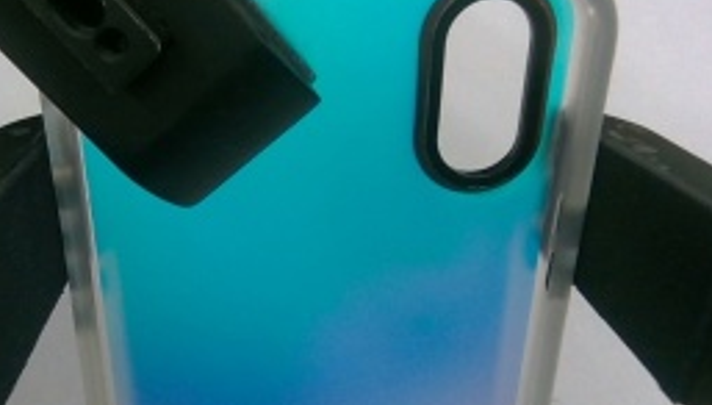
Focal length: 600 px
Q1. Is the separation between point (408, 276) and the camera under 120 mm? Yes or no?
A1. yes

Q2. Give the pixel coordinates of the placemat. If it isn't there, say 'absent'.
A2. absent

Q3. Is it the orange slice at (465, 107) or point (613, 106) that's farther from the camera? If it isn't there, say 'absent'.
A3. absent

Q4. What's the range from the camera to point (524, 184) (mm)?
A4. 80 mm

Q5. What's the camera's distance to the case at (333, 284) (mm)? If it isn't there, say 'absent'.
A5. 83 mm

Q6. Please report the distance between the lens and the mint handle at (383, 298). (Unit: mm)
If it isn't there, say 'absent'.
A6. absent

